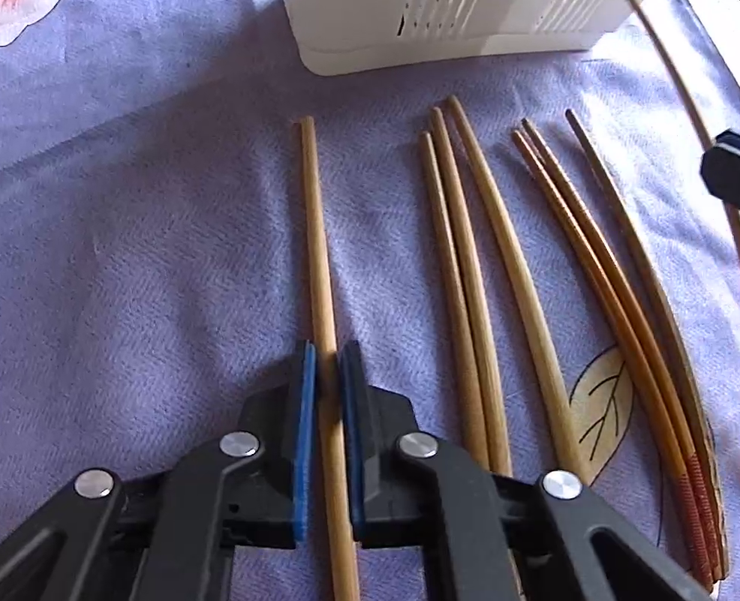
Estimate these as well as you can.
Pixel x=283, y=226 is more remote from the camera than pixel x=353, y=495 by 0.060 meters.
In this image, the depth of pixel x=284, y=300 is roughly 0.135 meters.
Pixel x=283, y=226 lies at a distance from pixel x=353, y=495 of about 0.086 meters.
The depth of pixel x=633, y=223 is 0.152 meters.
The range from the camera to pixel x=297, y=232 is 0.137 meters.
Comparing pixel x=361, y=83 and pixel x=327, y=1, the more distant object is pixel x=361, y=83.
